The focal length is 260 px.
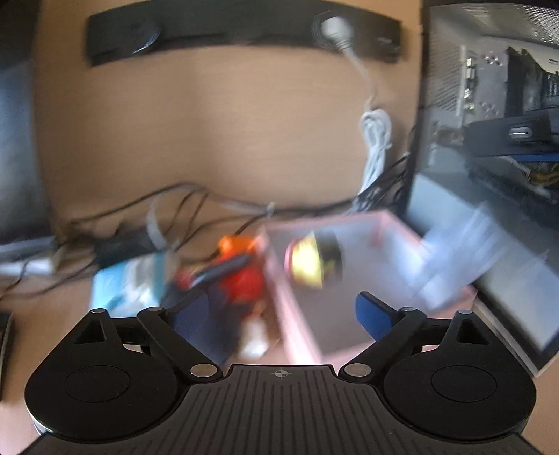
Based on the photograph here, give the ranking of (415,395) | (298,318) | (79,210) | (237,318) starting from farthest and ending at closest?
(79,210), (237,318), (298,318), (415,395)

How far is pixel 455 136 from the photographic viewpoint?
0.288 m

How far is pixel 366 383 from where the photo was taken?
0.181 feet

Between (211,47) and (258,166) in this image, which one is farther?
(258,166)

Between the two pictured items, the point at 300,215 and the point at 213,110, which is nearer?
the point at 213,110

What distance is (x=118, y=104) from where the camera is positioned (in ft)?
0.980

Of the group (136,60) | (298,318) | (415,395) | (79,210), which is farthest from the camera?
(79,210)

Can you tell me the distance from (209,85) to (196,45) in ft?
0.222

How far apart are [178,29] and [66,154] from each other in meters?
0.257

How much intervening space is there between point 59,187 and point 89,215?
7.7cm

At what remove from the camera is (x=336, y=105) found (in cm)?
38.6

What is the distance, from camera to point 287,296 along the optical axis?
0.237m

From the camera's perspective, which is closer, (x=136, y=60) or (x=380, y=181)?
(x=136, y=60)

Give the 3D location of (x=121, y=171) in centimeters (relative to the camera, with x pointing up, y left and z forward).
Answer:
(9.5, 24.9, 34.8)

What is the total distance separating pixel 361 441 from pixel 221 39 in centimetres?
40.4

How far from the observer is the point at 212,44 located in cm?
28.8

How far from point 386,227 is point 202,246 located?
286mm

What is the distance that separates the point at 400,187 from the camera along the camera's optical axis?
46.0cm

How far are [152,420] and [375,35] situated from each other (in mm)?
485

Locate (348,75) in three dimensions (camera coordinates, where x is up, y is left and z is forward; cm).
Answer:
(25.5, -11.0, 36.1)

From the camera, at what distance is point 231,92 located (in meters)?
0.340

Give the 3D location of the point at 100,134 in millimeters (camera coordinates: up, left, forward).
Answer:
(148, 274, 310)

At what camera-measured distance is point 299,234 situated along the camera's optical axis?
1.118ft
